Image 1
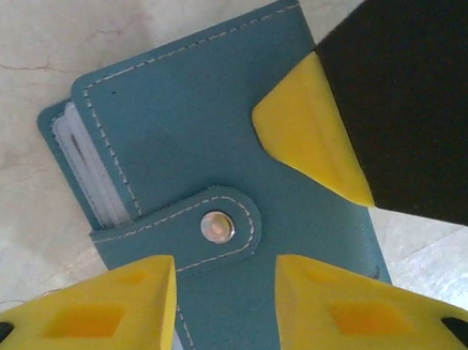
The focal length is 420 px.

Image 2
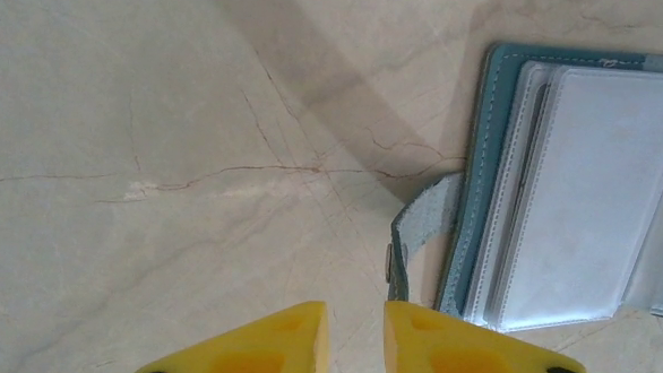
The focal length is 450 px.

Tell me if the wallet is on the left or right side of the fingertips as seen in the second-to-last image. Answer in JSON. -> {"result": "left"}
